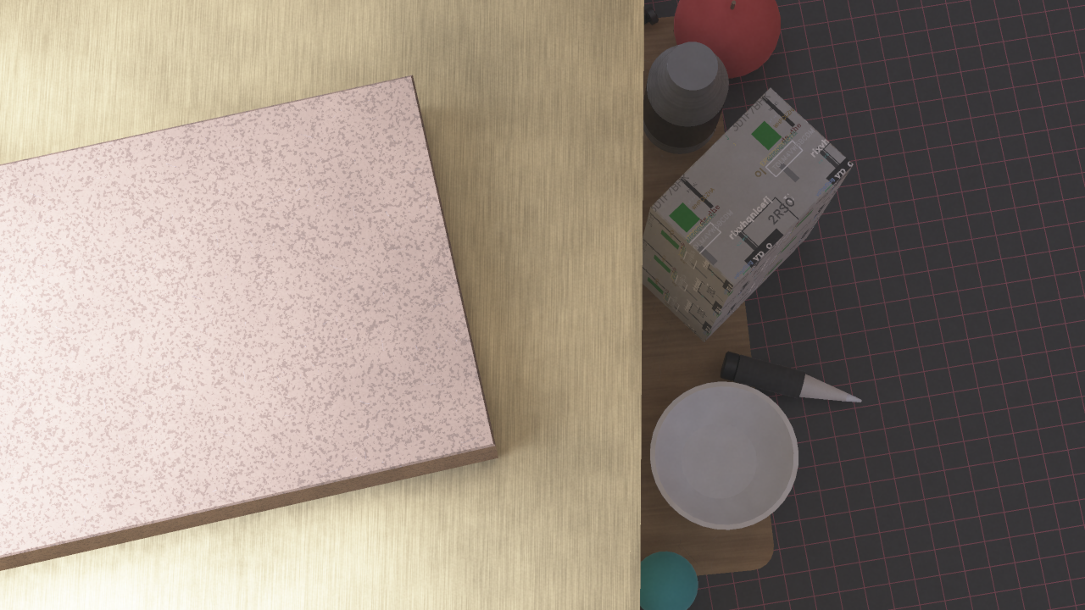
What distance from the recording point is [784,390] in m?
1.143

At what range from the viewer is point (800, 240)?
114.0 centimetres

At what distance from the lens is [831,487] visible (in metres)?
1.145

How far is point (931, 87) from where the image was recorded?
1194 mm

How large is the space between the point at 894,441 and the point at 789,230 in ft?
0.719

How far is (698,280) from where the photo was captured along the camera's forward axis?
3.410ft

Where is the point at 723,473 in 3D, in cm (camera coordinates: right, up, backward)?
(11.2, -10.5, -114.3)

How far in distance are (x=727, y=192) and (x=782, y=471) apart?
0.214 m

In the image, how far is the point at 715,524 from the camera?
3.629ft

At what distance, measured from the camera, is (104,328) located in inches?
26.65

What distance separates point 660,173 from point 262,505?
551 millimetres

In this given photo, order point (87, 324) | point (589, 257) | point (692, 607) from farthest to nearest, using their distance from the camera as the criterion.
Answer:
point (692, 607) > point (589, 257) > point (87, 324)

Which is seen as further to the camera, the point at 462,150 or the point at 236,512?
the point at 462,150

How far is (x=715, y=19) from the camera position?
3.735 feet

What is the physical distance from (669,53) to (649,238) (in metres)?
0.129

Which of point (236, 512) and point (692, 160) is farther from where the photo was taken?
point (692, 160)

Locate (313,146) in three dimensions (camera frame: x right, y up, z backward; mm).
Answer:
(-86, 60, -690)
